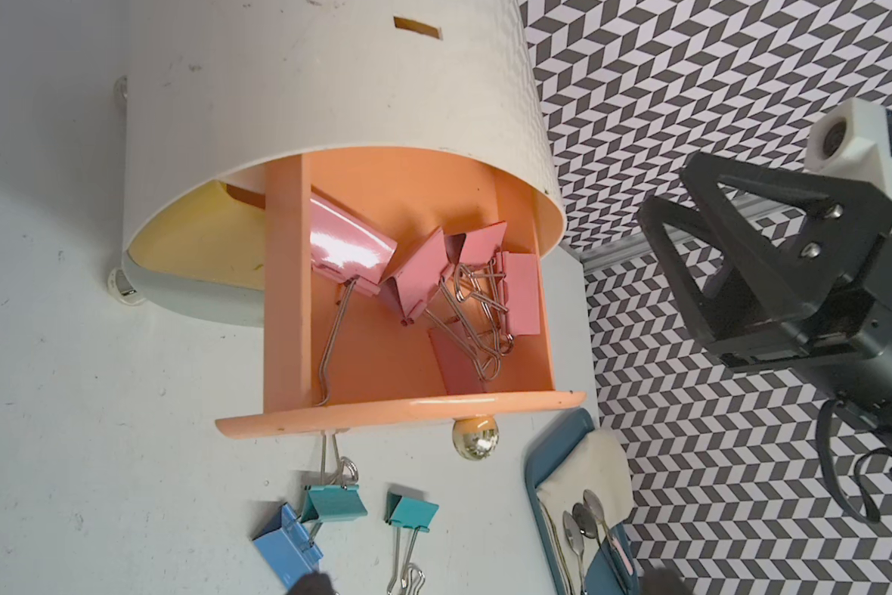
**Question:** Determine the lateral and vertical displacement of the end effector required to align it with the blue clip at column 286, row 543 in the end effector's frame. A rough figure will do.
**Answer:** Left: 12 centimeters, down: 22 centimeters.

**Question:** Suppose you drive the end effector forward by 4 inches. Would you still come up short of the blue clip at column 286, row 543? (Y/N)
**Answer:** Y.

